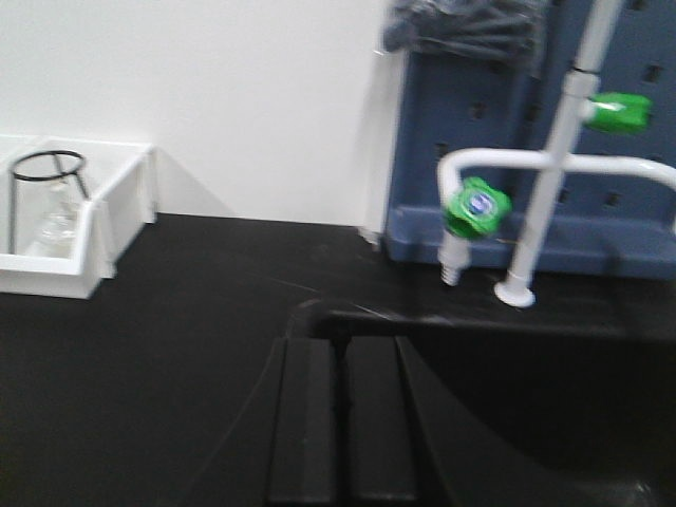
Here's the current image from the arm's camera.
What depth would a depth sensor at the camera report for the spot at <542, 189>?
56.3 cm
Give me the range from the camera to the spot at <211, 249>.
70.9 cm
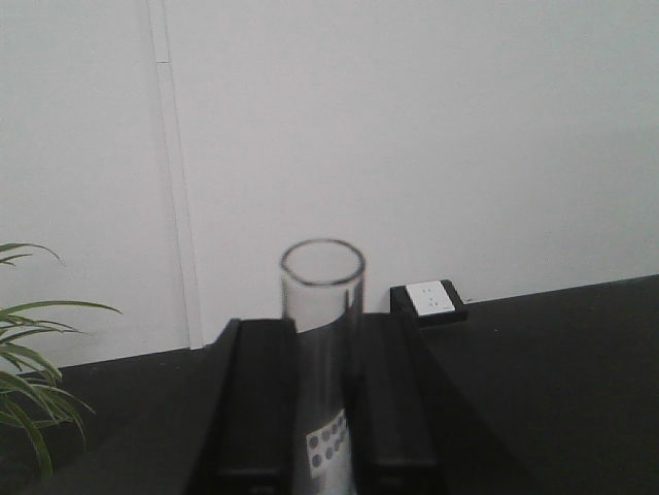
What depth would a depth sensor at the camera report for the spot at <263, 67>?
97.3 cm
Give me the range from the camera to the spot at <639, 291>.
122.1 cm
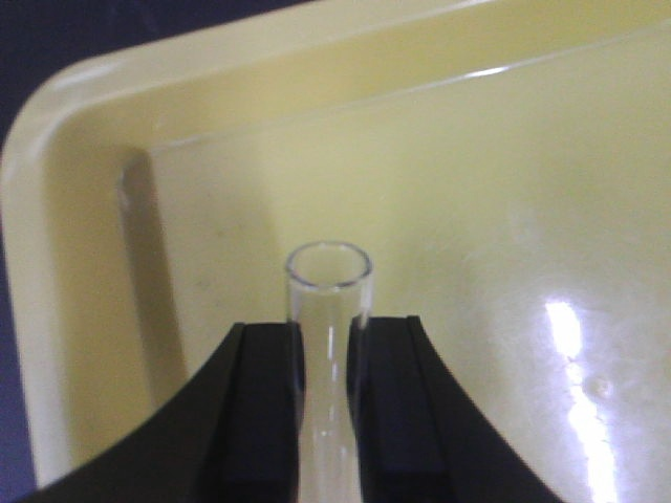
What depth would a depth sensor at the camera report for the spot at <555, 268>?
17.3 cm
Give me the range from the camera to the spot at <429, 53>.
16.9 cm
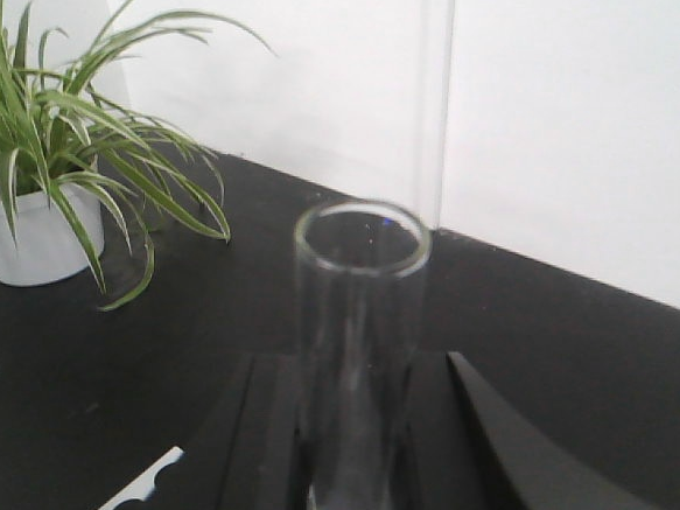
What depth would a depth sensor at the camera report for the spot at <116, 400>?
56.4 cm
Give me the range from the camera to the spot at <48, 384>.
58.3 cm
